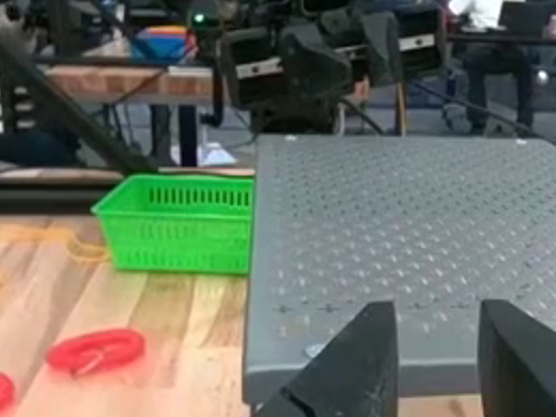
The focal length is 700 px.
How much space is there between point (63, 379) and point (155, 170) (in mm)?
324

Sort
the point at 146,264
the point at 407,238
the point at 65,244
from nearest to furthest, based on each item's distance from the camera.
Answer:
the point at 407,238 < the point at 146,264 < the point at 65,244

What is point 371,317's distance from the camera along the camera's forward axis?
0.097 meters

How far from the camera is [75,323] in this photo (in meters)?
0.528

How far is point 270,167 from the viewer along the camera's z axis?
0.425 meters

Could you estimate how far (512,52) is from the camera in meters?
4.018

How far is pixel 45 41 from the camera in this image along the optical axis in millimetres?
2026

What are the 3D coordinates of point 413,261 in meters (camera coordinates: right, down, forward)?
(0.057, 0.022, 0.285)

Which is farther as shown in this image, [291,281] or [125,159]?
[125,159]

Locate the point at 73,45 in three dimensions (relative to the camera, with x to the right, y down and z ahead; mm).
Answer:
(-557, -452, 2055)

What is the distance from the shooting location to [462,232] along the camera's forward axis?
320mm

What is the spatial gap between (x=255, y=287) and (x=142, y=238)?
354 millimetres

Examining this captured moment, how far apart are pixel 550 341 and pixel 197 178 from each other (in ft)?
2.044

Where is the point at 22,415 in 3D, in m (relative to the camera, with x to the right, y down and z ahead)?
(-0.144, 0.120, 0.423)

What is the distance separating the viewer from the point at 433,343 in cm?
22.1

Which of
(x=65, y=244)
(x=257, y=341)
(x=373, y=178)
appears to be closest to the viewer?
(x=257, y=341)

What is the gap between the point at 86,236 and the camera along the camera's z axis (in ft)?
2.305

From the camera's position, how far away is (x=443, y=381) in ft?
0.688

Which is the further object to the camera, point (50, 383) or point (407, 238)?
point (50, 383)

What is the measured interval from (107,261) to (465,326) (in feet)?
1.502

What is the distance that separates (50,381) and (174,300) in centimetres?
12.9

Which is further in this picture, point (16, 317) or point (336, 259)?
point (16, 317)
